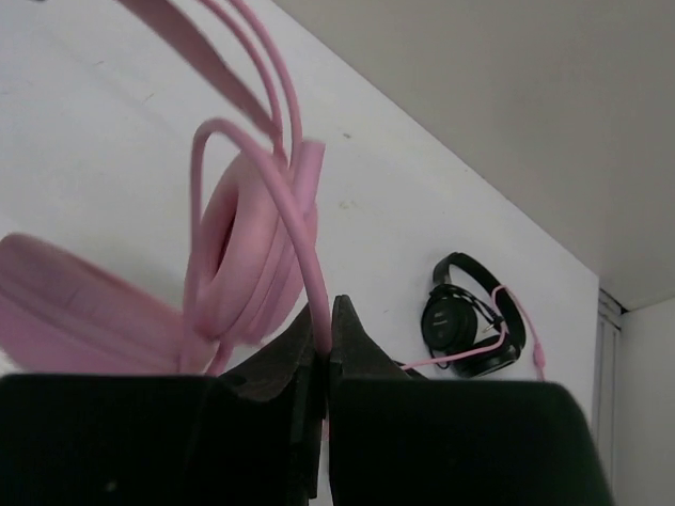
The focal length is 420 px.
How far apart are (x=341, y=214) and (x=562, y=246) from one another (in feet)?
1.50

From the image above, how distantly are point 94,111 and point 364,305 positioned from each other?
367 mm

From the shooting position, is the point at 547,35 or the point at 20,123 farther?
the point at 547,35

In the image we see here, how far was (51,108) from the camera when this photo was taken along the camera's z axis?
0.43m

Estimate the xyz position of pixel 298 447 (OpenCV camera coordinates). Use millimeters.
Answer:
(-6, 28, 61)

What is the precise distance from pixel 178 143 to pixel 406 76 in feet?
1.24

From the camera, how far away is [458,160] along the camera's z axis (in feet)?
2.36

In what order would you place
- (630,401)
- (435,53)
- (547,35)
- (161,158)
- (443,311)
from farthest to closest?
(630,401)
(435,53)
(547,35)
(443,311)
(161,158)

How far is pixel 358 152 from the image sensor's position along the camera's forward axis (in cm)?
61.2

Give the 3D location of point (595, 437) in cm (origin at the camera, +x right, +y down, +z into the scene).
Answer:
(36.7, 26.2, 58.4)

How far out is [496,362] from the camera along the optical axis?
1.581ft

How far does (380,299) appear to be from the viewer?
514 mm

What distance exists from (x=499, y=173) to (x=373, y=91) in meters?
0.26

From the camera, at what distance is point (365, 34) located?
2.122 ft

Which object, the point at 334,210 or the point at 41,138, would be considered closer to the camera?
the point at 41,138

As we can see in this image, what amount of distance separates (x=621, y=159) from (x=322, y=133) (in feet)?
1.45

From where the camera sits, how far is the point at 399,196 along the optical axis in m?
0.61

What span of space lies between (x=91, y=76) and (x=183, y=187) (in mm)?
165

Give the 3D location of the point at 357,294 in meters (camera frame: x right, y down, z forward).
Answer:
(0.024, 0.049, 0.502)

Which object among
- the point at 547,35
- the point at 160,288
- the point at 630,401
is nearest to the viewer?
the point at 160,288

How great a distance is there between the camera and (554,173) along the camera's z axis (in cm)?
66.4

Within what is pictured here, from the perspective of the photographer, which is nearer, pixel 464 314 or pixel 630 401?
pixel 464 314

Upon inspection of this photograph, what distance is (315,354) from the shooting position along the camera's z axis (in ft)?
0.31
